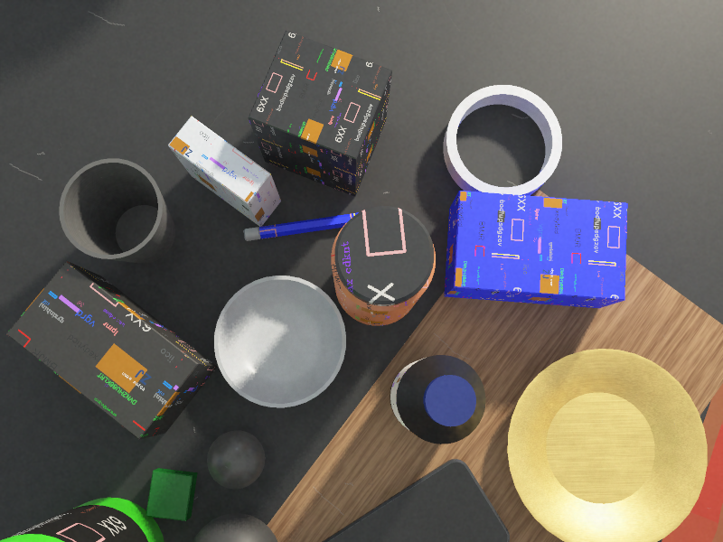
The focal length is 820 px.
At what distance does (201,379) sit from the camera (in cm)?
61.2

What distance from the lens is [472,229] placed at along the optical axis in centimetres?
59.2

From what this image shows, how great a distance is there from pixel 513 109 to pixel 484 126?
0.028m

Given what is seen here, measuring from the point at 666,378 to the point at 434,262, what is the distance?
0.751 ft

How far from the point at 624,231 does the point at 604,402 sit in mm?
137

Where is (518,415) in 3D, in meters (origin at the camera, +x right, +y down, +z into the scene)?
(0.118, 0.109, 0.615)

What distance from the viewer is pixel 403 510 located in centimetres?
61.6

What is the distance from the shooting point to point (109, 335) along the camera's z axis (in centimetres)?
56.1

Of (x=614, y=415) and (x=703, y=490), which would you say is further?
(x=703, y=490)

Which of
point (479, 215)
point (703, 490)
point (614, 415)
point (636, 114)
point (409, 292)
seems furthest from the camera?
point (703, 490)

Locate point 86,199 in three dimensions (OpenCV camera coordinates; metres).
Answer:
(-0.200, -0.052, 0.592)

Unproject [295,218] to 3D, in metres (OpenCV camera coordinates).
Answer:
(-0.053, -0.043, 0.657)

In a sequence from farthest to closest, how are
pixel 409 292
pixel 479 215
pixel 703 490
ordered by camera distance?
pixel 703 490, pixel 479 215, pixel 409 292

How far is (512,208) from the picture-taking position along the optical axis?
0.594 metres

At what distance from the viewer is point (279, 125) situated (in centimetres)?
55.3

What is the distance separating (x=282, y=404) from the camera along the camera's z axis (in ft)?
2.003

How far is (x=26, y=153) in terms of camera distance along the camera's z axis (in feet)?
2.172

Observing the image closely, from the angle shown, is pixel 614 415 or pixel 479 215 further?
pixel 614 415

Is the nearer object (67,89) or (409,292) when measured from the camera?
(409,292)

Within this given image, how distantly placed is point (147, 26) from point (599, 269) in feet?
1.357

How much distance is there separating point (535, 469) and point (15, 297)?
42.7 cm

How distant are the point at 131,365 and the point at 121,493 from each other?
0.128 m

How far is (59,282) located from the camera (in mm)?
566
